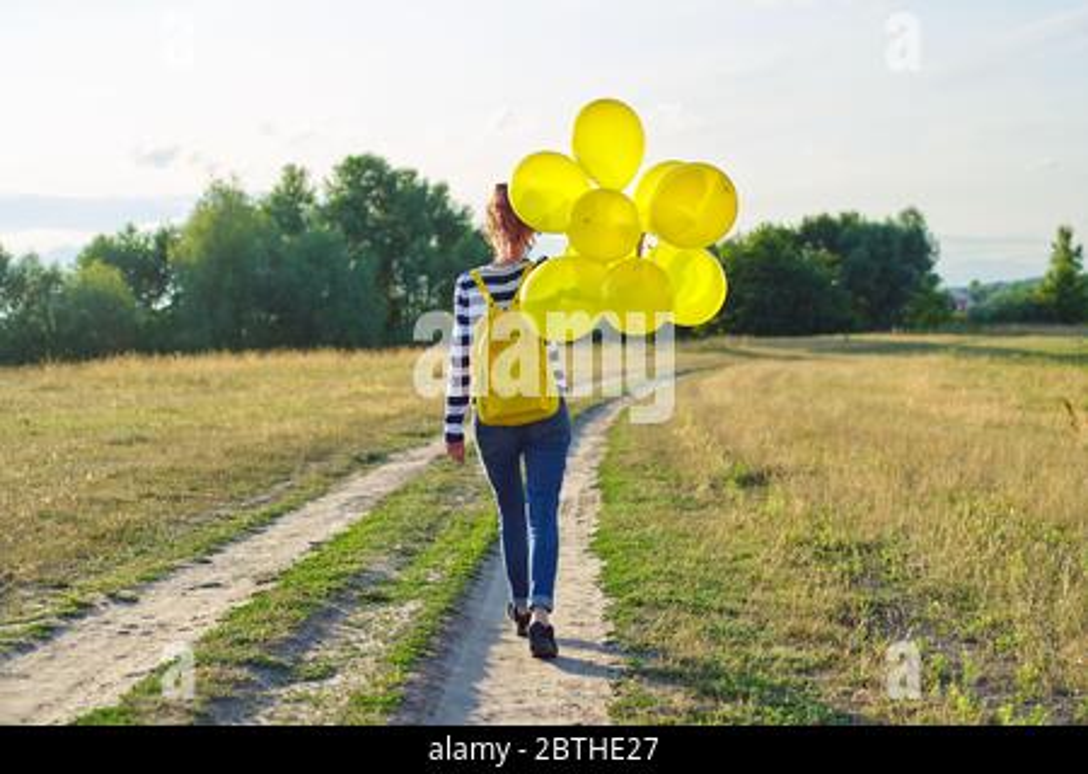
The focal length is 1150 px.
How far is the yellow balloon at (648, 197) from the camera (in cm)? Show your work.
Edges: (676, 160), (646, 231)
Actual size: about 41.9 cm
Size in the image = sqrt((676 - 646)^2 + (231 - 160)^2) = 77 px
Depth = focal length * actual size / size in the image = 1150 * 41.9 / 77 = 625.8 cm
